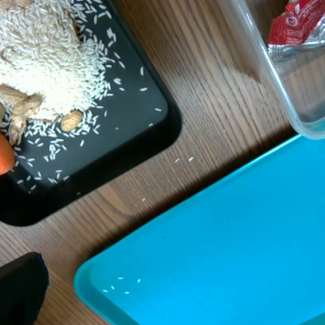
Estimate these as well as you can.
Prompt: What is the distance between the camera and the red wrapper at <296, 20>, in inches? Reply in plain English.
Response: Measured from the camera, the red wrapper at <296, 20> is 7.9 in away.

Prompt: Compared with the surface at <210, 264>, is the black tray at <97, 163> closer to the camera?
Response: yes

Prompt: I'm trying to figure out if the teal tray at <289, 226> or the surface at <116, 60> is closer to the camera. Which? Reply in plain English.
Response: Looking at the teal tray at <289, 226> and the surface at <116, 60>, what sits nearer the lens is the surface at <116, 60>.

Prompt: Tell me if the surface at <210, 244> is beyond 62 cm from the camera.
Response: no

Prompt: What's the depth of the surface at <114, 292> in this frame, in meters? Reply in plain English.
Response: The distance from the camera to the surface at <114, 292> is 0.370 m.

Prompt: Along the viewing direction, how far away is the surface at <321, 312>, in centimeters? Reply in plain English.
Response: The camera sees the surface at <321, 312> at a depth of 40.5 cm.

